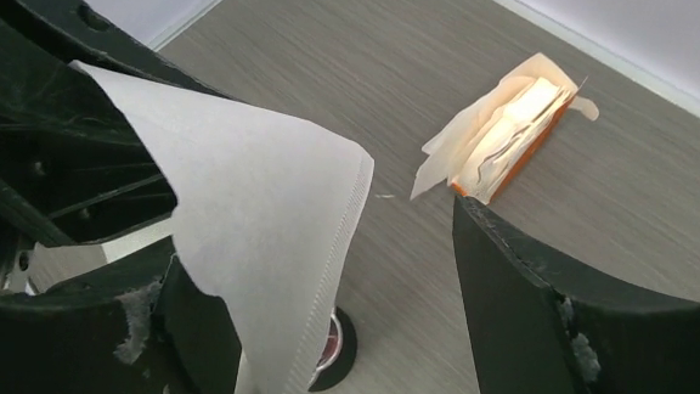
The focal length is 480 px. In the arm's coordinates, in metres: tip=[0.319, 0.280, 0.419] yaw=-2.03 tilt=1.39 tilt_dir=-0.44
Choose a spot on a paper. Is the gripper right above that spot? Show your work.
Paper: pixel (484, 141)
Spot straight below the gripper: (410, 353)
Offset right in the picture ≈ 0.089 m
Offset up in the picture ≈ 0.196 m
Picture right, in the arm's axes = (cos(yaw), sin(yaw)) = (cos(-2.03), sin(-2.03)) = (-0.443, -0.896)
Picture up, in the arm's axes = (-sin(yaw), cos(yaw)) = (0.896, -0.443)
Move = offset right * picture right + offset up * picture up = 0.089 * (-0.443, -0.896) + 0.196 * (0.896, -0.443) = (0.136, -0.167) m
Goal = tip + move = (0.319, 0.280) + (0.136, -0.167) = (0.455, 0.113) m
Length of the move = sqrt(0.136^2 + (-0.167)^2) = 0.215 m
Lined up (within 0.02 m)? 0.215 >= 0.02, so no
